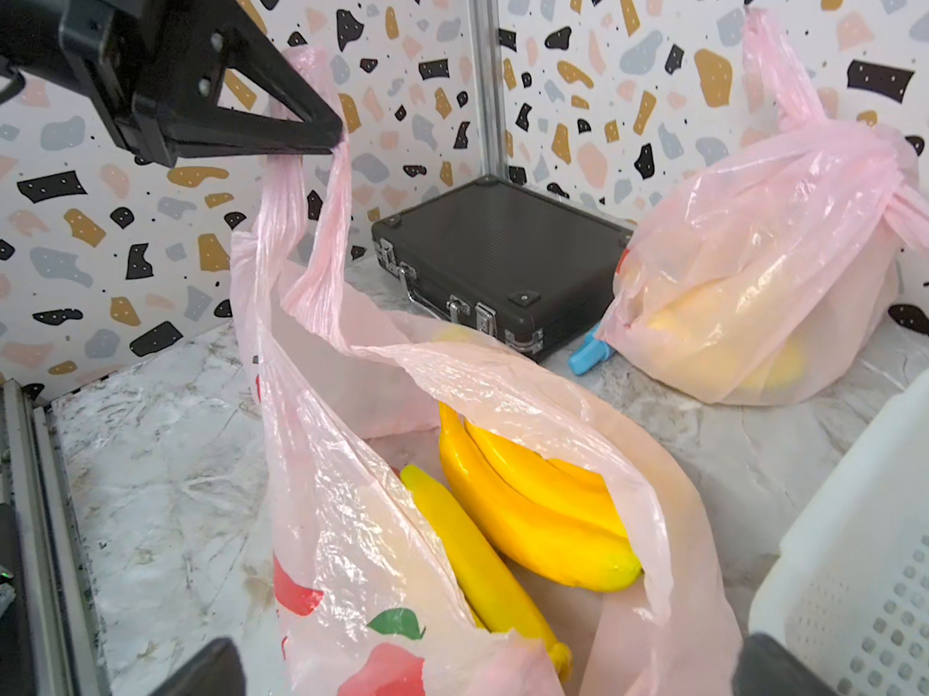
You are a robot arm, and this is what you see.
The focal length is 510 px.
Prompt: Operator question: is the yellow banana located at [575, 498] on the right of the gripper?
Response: yes

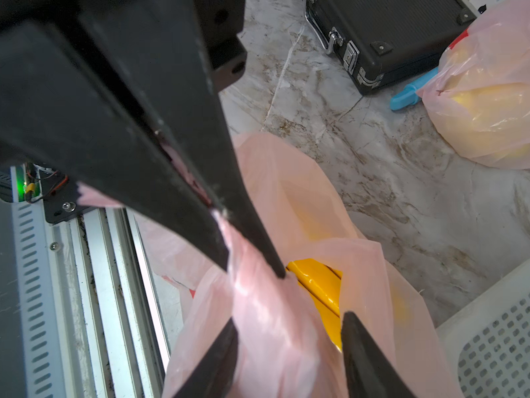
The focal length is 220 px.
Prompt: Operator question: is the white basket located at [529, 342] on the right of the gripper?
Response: yes

